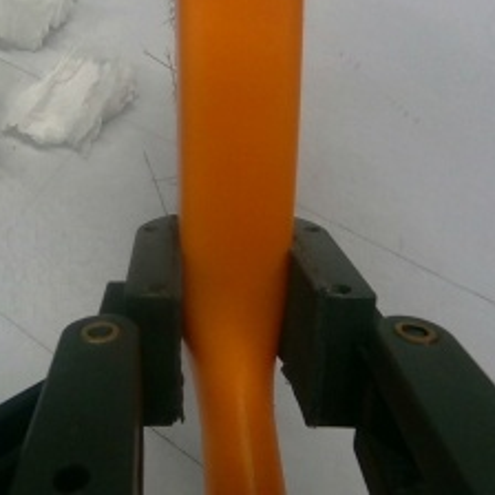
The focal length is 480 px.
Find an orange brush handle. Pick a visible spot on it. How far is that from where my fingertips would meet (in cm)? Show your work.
Where the fingertips would meet: at (222, 257), depth ≈ 11.2 cm
Orange brush handle: at (239, 1), depth ≈ 8.1 cm
Ahead = object depth - fingertip depth = 8.1 - 11.2 = -3.1 cm
Right of the fingertips ≈ 0.0 cm
Down from the fingertips ≈ -4.5 cm
Total distance = sqrt(ahead^2 + right^2 + down^2) = sqrt((-3.1)^2 + 0.0^2 + (-4.5)^2) = 5.5 cm
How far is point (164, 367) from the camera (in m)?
0.08
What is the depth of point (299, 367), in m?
0.08
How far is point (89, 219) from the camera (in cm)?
18.6
